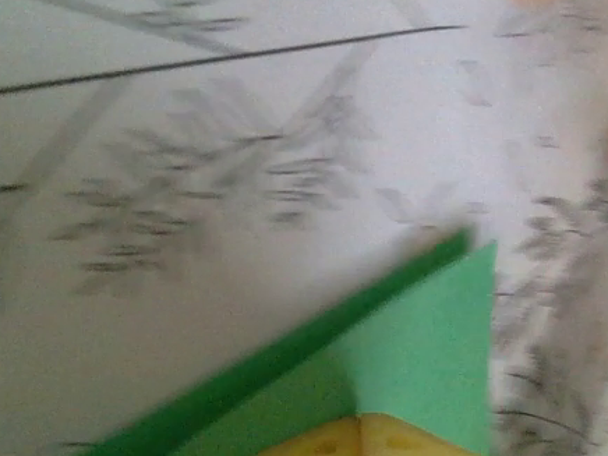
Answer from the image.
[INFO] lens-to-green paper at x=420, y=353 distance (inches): 3.9
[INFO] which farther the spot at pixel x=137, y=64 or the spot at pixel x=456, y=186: spot at pixel x=456, y=186
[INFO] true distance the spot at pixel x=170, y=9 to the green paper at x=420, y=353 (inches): 2.8
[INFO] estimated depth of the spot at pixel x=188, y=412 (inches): 2.9
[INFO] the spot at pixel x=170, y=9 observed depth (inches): 2.6
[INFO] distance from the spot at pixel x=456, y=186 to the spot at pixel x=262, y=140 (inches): 1.8
